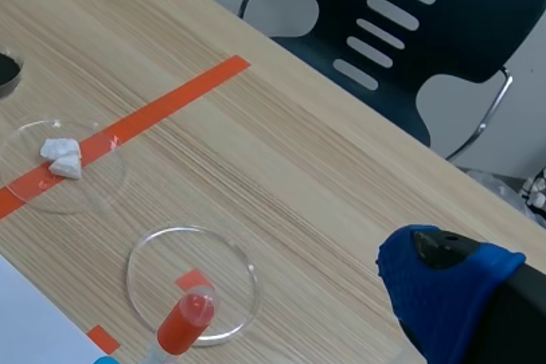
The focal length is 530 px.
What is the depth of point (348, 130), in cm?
51.6
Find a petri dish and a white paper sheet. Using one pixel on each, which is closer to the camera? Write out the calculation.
Petri dish: at (174, 258), depth: about 36.2 cm
White paper sheet: at (6, 352), depth: about 28.7 cm
Comparison: 28.7 < 36.2
Closer: white paper sheet
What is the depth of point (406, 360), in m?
0.255
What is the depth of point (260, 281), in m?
0.372
